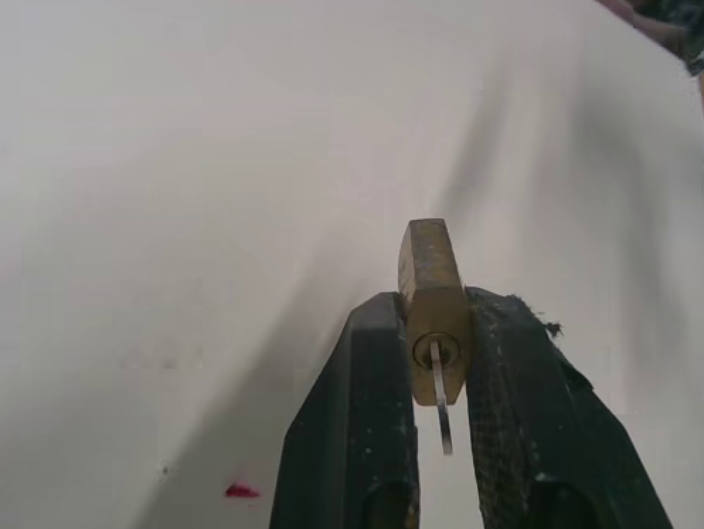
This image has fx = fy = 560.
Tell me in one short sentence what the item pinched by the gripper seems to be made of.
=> Its body seems to be made of worn, brass-coloured metal.
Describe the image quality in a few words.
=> Slightly soft and grainy, with diffuse shadows.
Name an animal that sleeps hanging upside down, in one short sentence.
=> Many bats sleep hanging upside down.
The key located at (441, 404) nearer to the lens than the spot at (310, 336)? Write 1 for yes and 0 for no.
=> 1
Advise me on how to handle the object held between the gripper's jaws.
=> Keep a firm, steady grip on the padlock's flat sides and avoid bumping the key sticking out of it.
